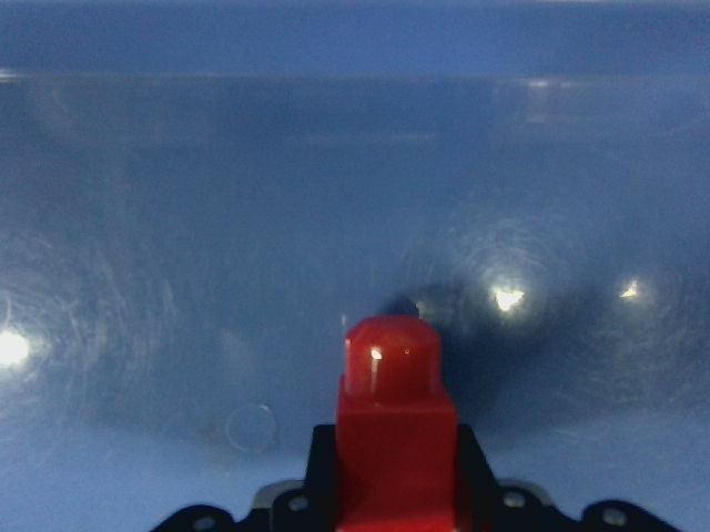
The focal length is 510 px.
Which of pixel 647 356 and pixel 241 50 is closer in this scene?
pixel 241 50

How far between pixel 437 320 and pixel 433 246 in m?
0.02

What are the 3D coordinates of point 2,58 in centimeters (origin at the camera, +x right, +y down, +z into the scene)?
(-10.0, -5.8, 14.3)

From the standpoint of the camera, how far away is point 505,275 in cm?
16.4

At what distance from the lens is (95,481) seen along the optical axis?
166 mm

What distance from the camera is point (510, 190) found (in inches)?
6.30

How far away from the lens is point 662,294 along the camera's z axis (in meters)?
0.17

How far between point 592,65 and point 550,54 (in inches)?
0.56

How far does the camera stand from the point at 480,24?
14.5 centimetres

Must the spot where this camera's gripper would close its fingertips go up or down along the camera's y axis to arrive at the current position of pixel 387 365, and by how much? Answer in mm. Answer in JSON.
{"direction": "up", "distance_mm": 31}

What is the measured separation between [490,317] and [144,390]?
11.3cm

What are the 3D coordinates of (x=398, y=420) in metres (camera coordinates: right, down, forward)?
(0.010, 0.042, 0.137)

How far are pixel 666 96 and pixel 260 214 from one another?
13.1 centimetres

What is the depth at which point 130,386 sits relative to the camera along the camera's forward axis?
16.2 centimetres

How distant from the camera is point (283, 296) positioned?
0.16m

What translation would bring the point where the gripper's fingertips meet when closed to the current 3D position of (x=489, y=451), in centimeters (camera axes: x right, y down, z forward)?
(3.2, 0.4, 1.1)

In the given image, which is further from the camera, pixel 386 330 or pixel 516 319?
pixel 516 319

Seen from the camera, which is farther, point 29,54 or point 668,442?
point 668,442

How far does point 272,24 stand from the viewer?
14.2cm

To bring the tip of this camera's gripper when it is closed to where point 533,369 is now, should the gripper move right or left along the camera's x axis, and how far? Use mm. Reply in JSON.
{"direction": "right", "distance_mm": 45}

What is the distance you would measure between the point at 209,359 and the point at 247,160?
0.209 feet

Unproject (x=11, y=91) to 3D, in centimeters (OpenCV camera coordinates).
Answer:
(-10.1, -5.1, 14.8)

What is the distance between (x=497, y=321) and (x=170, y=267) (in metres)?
0.10

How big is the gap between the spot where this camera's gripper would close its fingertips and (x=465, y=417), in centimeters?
2.6

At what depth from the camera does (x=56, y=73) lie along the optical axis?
0.15 m
